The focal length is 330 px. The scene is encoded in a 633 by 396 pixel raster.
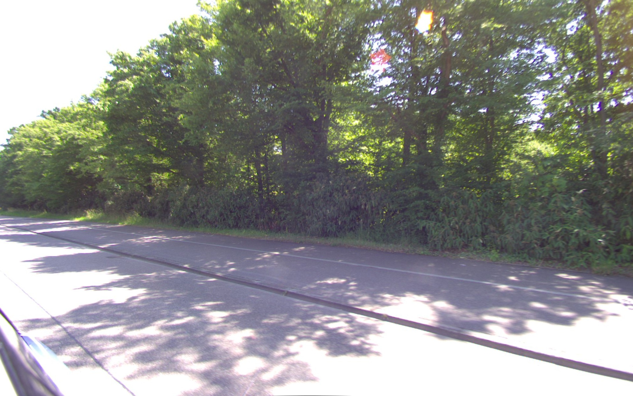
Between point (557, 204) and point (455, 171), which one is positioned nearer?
point (557, 204)

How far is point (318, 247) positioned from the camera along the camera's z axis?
33.2 ft

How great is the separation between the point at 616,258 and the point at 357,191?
6.81 m

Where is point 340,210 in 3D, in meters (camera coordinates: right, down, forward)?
(1.02, 0.47, 11.67)

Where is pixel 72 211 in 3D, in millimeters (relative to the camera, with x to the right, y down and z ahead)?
(-27017, 1626, 37101)

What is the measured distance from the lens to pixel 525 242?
25.4 feet

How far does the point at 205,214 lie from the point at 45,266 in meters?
11.4

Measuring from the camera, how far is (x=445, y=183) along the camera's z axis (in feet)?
32.1

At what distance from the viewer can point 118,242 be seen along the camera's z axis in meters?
13.0

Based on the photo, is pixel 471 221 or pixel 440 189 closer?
pixel 471 221

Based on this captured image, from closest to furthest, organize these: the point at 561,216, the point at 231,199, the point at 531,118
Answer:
the point at 561,216 → the point at 531,118 → the point at 231,199

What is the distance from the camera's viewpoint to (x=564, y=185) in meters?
7.59

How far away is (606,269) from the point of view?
6.34 metres

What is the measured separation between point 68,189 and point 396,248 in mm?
47931

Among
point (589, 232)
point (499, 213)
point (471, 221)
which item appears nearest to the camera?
point (589, 232)

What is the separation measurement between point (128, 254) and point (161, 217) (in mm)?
13617

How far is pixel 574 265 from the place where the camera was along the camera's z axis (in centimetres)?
672

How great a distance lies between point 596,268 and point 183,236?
1367 cm

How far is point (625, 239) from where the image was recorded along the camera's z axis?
737 centimetres

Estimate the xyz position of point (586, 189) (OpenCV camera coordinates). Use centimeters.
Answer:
(717, -18, 856)

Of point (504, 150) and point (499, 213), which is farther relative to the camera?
point (504, 150)

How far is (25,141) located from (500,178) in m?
67.4

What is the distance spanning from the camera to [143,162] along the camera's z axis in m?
21.8
